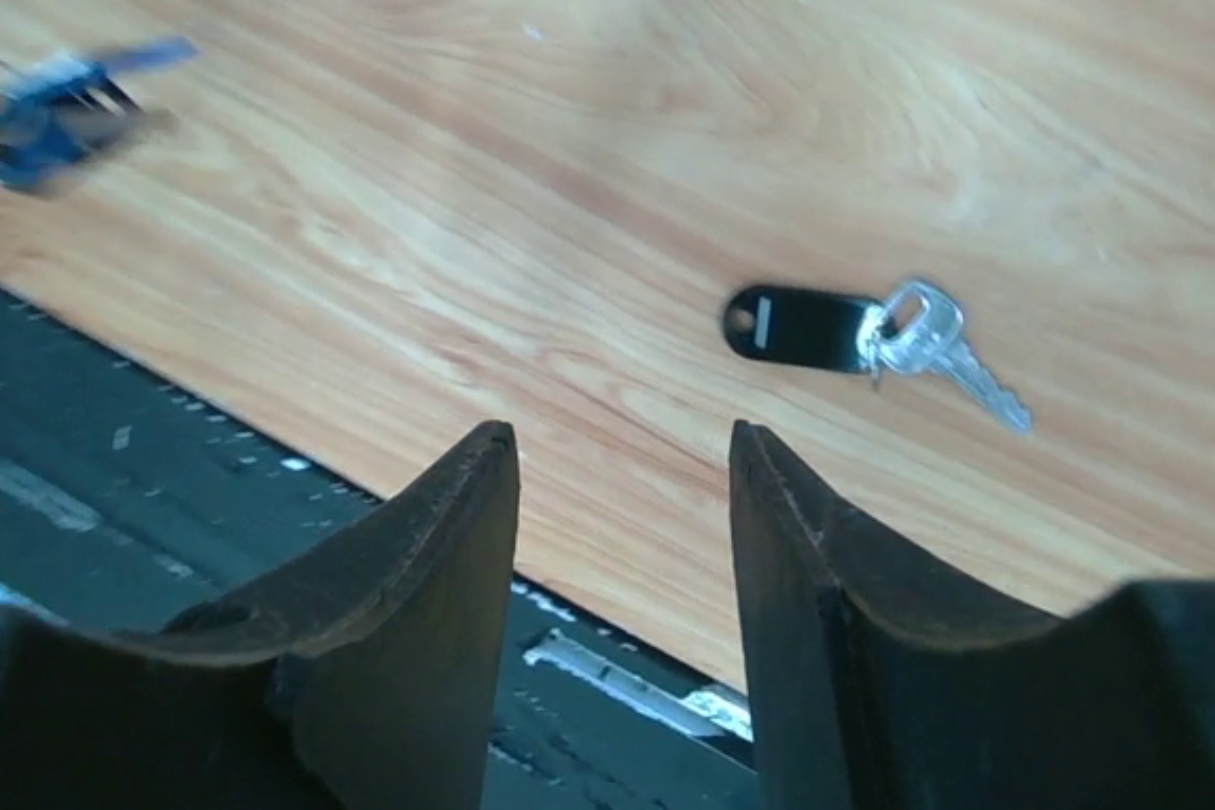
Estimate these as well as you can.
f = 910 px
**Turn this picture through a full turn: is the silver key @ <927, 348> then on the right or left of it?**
right

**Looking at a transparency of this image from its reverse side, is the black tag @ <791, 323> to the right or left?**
left

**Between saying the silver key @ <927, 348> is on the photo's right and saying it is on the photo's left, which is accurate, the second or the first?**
the first

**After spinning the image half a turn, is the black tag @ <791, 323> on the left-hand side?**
yes

